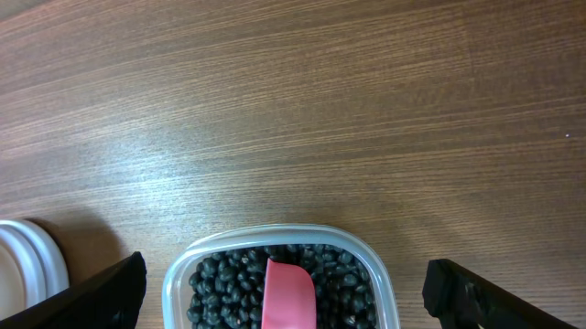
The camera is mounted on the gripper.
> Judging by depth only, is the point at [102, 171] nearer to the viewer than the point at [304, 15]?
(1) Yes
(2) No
2
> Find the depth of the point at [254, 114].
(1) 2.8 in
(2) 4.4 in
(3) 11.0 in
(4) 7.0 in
3
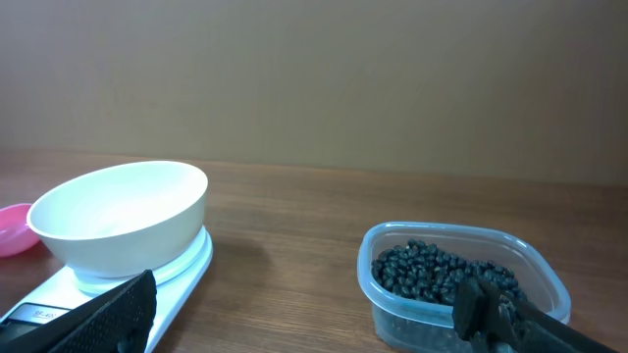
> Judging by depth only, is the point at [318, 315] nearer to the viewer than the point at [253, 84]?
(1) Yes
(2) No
1
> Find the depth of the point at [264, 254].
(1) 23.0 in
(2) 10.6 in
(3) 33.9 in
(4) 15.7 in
4
